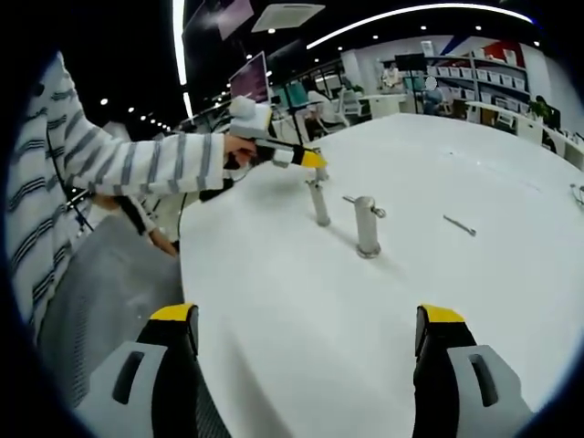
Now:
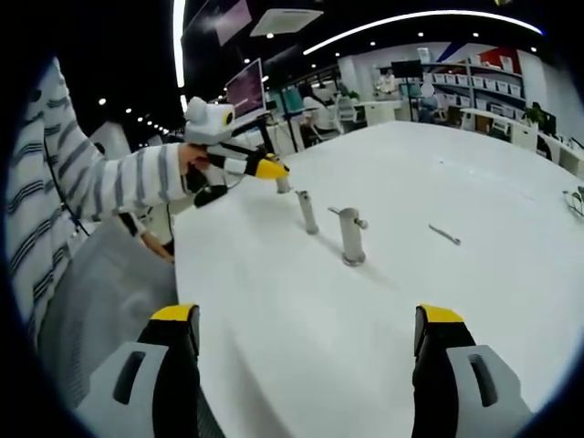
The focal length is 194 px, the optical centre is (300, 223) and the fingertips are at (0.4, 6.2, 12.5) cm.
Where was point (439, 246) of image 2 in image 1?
[454, 237]
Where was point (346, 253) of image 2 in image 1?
[360, 244]
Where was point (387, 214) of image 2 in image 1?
[400, 205]
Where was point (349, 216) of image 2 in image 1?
[364, 205]
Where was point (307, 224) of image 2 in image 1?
[317, 215]
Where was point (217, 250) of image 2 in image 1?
[224, 243]
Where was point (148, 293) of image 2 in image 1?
[152, 289]
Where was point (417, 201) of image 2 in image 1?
[430, 191]
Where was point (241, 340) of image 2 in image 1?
[242, 339]
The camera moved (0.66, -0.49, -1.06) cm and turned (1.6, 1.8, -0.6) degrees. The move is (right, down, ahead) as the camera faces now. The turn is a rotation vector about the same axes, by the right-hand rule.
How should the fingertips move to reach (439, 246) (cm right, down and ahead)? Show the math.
In image 1: (454, 237)
Lens distortion: too large to triangulate
Depth by eye ≈ 18.8 cm
Right of the camera ≈ 16.6 cm
Down from the camera ≈ 2.8 cm
From the fingertips = (right, down, depth) - fingertips = (16.6, 2.8, 18.8) - (0.4, 6.2, 12.5) = (16.2, -3.4, 6.3) cm
Would closing now pinch that exact spot? no
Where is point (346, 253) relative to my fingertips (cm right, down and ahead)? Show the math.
In image 1: (360, 244)
Lens distortion: small
Corrected for the turn = (360, 244) rotated by (-1.6, -1.8, 0.6) degrees = (353, 250)
Parallax in x = 353 - 346 = 7 px, too small to triangulate
Depth by eye ≈ 20.7 cm
Right of the camera = (x - centre x) × depth / focal length = (346 - 300) × 20.7 / 194 = 4.9 cm
Down from the camera = (y - centre y) × depth / focal length = (253 - 223) × 20.7 / 194 = 3.2 cm
From the fingertips = (right, down, depth) - fingertips = (4.9, 3.2, 20.7) - (0.4, 6.2, 12.5) = (4.5, -3.0, 8.2) cm
Would closing now pinch that exact spot? no
